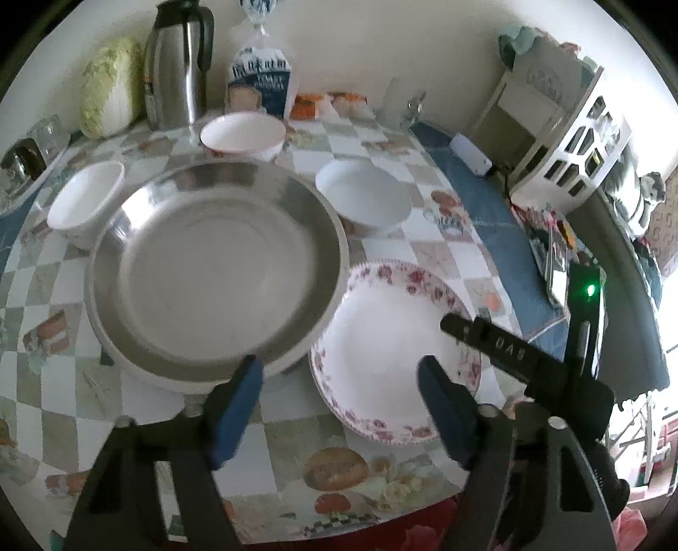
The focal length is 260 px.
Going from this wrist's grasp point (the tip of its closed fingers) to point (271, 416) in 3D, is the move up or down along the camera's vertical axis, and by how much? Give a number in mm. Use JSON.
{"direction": "down", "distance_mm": 69}

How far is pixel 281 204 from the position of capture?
0.252 m

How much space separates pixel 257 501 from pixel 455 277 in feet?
1.102

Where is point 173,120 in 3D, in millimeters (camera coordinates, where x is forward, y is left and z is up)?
(331, 303, 316)

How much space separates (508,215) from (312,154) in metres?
0.425

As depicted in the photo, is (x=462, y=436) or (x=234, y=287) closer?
(x=462, y=436)

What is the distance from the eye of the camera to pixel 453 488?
186 millimetres

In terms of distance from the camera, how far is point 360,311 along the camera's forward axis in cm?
25.6

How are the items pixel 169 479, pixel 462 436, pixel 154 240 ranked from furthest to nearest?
pixel 154 240, pixel 169 479, pixel 462 436

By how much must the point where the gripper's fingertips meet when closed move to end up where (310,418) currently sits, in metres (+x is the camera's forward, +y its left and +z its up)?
(0.070, 0.023, -0.073)

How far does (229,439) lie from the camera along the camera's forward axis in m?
0.070

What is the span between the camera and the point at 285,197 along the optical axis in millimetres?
250

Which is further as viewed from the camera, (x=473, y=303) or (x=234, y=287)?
(x=473, y=303)

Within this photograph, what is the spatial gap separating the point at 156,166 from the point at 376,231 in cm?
33.9

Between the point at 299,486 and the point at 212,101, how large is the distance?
2.228 ft

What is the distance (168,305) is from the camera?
18.6 cm

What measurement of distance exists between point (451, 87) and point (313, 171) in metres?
0.503

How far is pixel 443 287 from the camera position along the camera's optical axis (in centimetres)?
27.0

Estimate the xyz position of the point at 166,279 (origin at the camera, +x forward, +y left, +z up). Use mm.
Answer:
(197, 153, 11)

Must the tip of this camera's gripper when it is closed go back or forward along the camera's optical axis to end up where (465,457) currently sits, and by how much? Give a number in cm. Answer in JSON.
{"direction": "back", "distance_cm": 7.1}

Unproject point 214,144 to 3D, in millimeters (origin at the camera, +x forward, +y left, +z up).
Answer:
(275, 163, 193)

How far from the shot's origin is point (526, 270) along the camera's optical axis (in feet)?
1.268

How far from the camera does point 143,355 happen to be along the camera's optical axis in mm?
146

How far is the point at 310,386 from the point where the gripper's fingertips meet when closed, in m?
0.100

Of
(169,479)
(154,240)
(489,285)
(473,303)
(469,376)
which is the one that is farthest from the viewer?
(489,285)

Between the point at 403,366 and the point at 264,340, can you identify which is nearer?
the point at 264,340

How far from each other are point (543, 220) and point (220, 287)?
2.096ft
